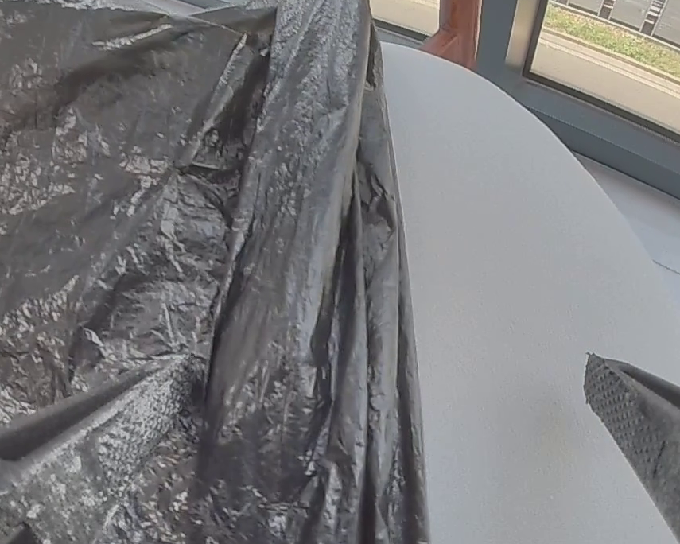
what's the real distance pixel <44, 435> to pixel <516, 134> 17.1 cm
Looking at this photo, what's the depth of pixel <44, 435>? 6.2 cm
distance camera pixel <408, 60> 17.3 cm
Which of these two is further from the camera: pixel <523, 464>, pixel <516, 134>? pixel <516, 134>
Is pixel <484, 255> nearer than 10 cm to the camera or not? no
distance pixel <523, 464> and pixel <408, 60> 16.8 cm
